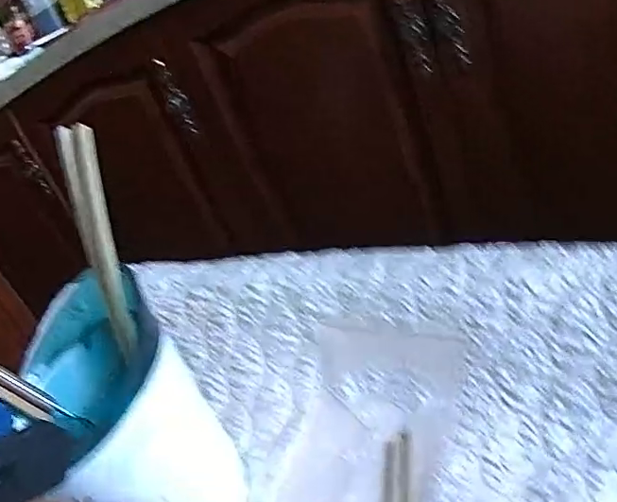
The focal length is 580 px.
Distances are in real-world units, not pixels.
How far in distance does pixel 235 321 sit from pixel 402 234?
23.32 inches

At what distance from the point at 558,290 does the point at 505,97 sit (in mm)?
535

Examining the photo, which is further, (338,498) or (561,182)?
(561,182)

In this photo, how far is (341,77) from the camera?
2.694 feet

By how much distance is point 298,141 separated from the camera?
911mm

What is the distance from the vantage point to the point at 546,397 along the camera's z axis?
277 mm

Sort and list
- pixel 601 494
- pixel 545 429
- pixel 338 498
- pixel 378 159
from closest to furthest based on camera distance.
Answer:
1. pixel 601 494
2. pixel 545 429
3. pixel 338 498
4. pixel 378 159

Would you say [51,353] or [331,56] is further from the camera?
[331,56]

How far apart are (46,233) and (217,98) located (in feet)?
1.844

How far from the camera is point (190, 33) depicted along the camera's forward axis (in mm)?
840

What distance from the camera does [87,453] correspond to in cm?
24.9

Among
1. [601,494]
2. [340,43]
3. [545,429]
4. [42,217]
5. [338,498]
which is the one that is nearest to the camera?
[601,494]

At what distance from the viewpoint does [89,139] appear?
0.309 m

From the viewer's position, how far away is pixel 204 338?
1.390 ft

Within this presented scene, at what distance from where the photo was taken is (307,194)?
97.1 centimetres

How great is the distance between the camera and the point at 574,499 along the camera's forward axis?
236 millimetres

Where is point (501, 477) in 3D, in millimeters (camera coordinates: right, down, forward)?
(95, 113, 263)

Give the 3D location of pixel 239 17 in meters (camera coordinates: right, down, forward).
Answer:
(-0.116, -0.342, 0.804)

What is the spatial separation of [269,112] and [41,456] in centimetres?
80.1

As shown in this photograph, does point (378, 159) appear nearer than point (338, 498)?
No

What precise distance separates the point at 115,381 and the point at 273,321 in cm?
11.5

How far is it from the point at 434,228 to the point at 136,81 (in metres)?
0.555

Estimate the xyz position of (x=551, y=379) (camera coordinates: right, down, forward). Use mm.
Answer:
(126, 65, 279)
